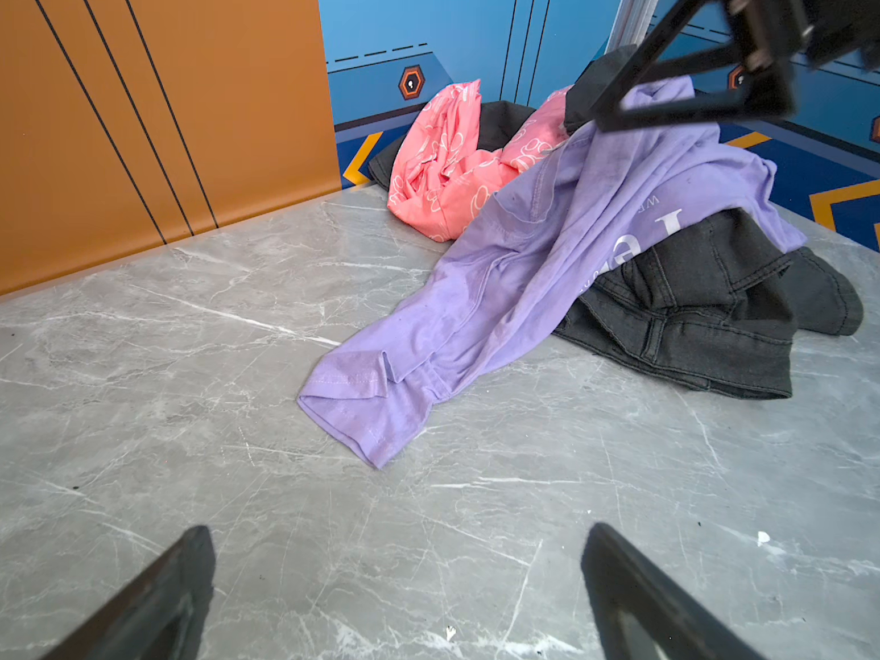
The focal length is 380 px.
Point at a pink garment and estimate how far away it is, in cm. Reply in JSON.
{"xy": [442, 133], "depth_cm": 57.5}
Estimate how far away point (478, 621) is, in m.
0.26
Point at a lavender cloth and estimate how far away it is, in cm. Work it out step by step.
Pixel: (617, 188)
Opposite edges: (301, 391), (752, 154)
Apparent span = sqrt((752 - 301)**2 + (391 - 154)**2) = 509 px
True span ~ 48.0 cm
Depth = focal length * true span / apparent span = 380 * 48.0 / 509 = 35.8 cm
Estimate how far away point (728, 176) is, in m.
0.36
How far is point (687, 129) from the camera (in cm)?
36.3
